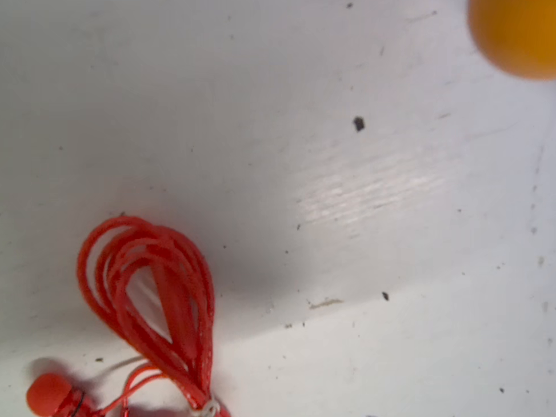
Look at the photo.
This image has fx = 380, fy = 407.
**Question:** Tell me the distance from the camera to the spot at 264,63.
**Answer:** 9.3 cm

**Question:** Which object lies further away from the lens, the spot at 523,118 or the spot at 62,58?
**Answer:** the spot at 523,118

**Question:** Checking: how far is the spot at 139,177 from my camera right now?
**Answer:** 9.6 cm

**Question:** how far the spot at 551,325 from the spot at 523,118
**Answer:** 7.5 cm

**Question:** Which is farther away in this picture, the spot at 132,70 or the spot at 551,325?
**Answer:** the spot at 551,325

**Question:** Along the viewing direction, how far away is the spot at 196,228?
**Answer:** 10.4 cm

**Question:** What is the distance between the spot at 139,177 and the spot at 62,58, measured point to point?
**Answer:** 3.0 cm

